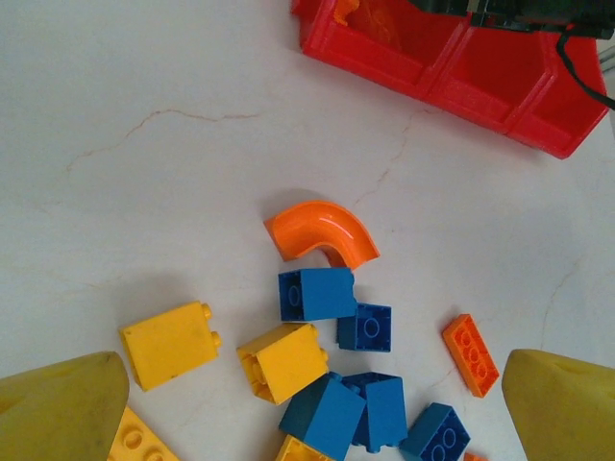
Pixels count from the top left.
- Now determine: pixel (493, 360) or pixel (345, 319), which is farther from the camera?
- Probably pixel (493, 360).
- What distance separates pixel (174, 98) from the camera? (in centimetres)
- 24.4 centimeters, roughly.
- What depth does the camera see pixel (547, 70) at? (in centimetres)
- Somewhere near 35.5 centimeters.
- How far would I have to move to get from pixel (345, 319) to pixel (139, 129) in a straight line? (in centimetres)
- Around 18.1 centimeters.
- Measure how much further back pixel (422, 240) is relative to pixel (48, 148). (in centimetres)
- Looks like 13.4 centimeters.
